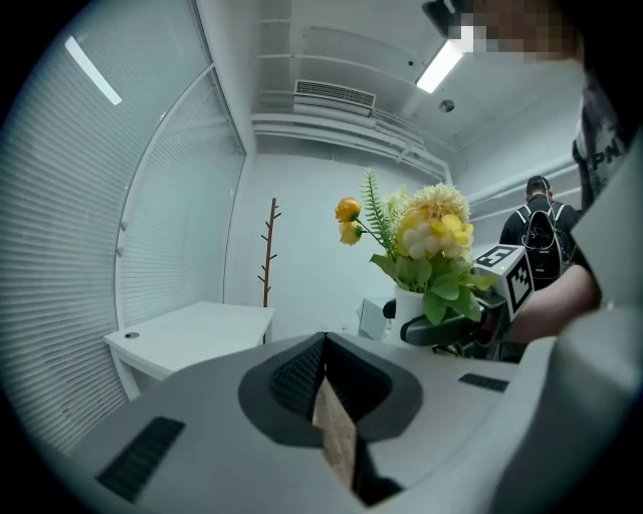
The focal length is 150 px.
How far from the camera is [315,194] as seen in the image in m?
1.77

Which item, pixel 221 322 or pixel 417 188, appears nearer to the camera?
pixel 221 322

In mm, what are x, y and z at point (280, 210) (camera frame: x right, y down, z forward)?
(-478, -541, 1689)

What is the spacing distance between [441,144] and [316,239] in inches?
91.12

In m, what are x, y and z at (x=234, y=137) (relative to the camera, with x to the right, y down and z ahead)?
(-0.861, -1.184, 1.142)

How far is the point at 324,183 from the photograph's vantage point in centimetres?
179.7

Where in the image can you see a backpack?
(543, 221)

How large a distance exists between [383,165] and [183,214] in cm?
242.6

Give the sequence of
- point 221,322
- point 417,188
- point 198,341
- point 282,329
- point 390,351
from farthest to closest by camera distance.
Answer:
point 417,188 > point 282,329 > point 221,322 > point 198,341 > point 390,351

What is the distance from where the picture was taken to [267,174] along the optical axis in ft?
5.56

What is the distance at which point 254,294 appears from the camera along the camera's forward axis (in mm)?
1573

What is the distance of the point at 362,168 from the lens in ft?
6.25

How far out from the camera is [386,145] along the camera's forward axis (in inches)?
64.47

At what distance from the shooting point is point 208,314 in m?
0.74

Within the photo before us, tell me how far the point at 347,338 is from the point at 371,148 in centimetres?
223.8

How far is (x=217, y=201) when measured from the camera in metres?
1.12

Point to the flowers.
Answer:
(427, 247)

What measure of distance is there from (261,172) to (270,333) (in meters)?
1.80

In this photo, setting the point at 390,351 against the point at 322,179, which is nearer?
the point at 390,351
